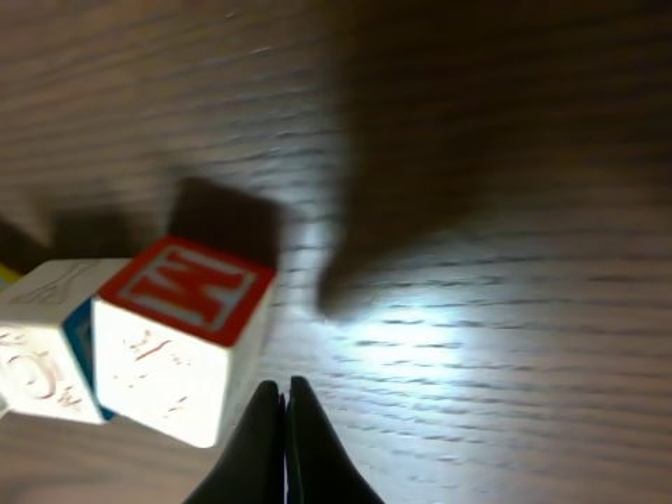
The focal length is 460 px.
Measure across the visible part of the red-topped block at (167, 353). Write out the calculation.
Real size ≈ 4.2 cm
Opposite edges: (143, 422), (205, 247)
Size in pixels = √((205 - 143)² + (422 - 247)²) = 186 px
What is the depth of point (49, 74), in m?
0.103
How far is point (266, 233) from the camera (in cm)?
10.4
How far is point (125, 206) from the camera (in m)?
0.113
